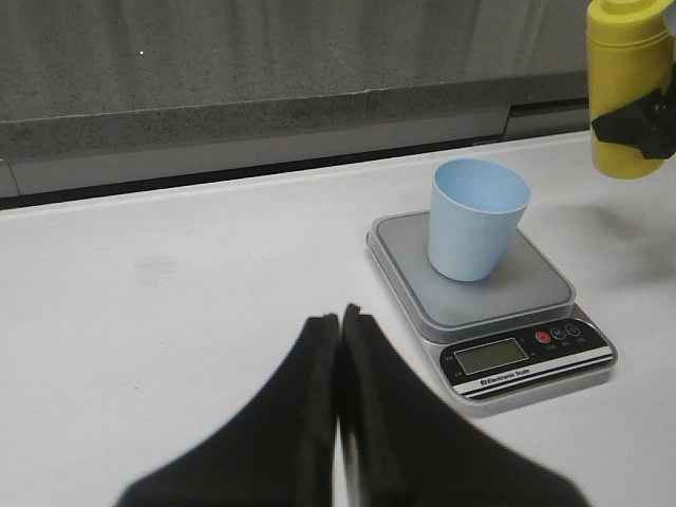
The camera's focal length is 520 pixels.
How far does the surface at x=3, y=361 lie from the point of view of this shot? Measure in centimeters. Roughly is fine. approx. 39 centimeters
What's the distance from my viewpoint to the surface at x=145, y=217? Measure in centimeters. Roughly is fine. approx. 54 centimeters
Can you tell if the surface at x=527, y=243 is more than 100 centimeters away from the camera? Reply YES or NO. NO
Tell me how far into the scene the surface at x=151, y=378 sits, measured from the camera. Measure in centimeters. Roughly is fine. approx. 39 centimeters
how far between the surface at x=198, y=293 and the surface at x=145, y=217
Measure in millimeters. approx. 130 millimeters
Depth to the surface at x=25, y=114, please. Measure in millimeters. approx. 494 millimeters
